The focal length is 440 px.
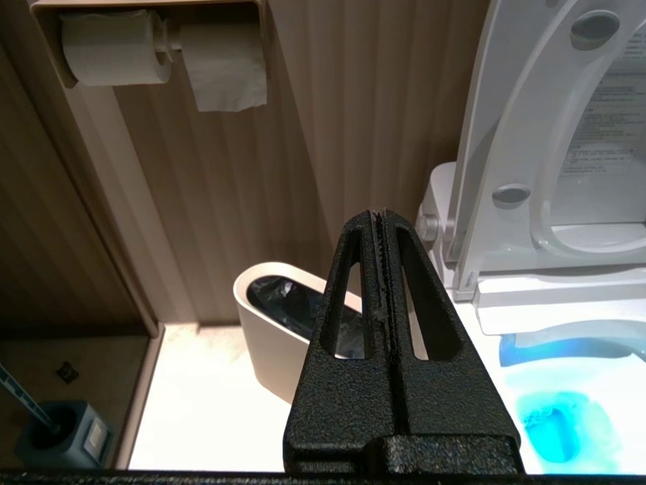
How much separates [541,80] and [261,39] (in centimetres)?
31.9

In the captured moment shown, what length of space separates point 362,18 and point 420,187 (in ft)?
1.074

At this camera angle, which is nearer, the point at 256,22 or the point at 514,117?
the point at 514,117

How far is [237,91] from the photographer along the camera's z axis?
595mm

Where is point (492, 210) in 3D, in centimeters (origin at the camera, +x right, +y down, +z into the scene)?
(20.3, -3.9, 52.1)

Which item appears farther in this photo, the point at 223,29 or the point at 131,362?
the point at 131,362

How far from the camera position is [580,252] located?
568 millimetres

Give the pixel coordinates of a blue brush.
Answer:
(7, 384)

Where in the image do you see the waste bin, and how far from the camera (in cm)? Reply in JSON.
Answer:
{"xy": [262, 323], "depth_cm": 76.5}

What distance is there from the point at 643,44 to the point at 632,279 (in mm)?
309

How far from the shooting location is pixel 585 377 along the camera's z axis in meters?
0.700

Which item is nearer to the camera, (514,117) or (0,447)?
(514,117)

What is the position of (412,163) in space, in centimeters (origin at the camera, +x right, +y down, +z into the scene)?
(16.2, -14.4, 79.5)

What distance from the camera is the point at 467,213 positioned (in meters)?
0.553

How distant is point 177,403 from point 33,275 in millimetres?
426

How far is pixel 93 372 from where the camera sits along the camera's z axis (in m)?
1.047

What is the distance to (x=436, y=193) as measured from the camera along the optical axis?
70.0 cm

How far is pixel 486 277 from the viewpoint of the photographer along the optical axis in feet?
1.982

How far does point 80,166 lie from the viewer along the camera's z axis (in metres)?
0.777
